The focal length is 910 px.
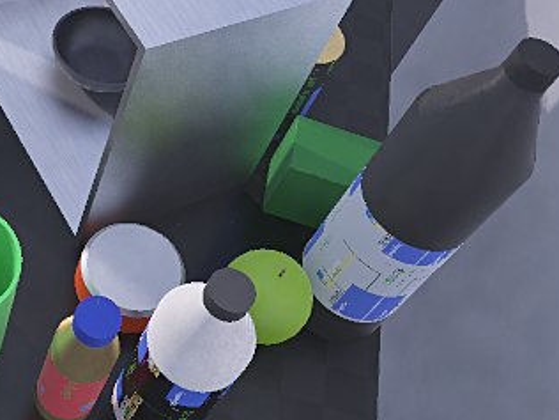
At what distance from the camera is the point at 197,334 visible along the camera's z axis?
1.858ft

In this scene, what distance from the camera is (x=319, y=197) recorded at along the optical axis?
80.7 cm

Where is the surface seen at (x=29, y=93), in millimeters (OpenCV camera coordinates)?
(-227, -106, 805)

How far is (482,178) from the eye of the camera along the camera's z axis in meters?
0.604

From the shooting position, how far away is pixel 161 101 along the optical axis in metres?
0.623

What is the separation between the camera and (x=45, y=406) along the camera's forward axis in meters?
0.647

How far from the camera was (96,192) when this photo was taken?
26.81 inches

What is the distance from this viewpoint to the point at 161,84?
1.978ft

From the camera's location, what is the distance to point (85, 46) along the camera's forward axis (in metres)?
0.853

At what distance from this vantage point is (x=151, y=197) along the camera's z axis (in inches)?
29.48
